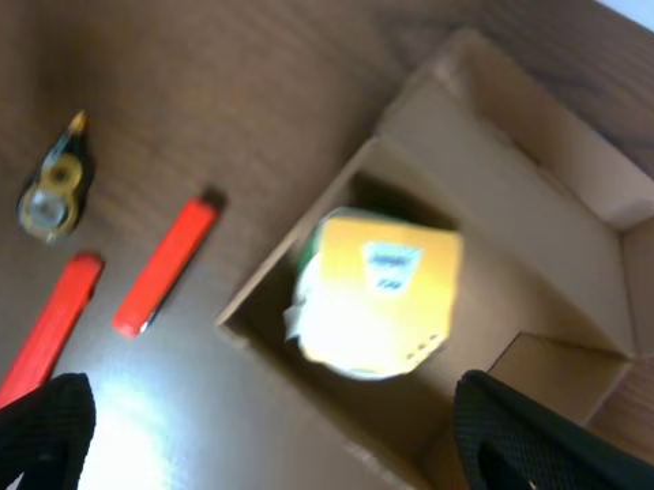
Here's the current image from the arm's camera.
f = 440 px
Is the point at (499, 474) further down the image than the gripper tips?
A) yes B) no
A
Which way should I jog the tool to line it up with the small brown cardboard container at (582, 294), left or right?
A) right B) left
A
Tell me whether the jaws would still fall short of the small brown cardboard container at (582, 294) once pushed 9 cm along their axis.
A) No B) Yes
B
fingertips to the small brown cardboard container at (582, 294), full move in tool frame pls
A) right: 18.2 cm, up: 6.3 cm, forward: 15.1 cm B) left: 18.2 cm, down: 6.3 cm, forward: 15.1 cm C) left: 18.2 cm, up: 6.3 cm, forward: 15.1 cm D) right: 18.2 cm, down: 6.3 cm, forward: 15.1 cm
D
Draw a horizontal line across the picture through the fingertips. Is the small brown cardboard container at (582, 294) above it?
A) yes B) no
A
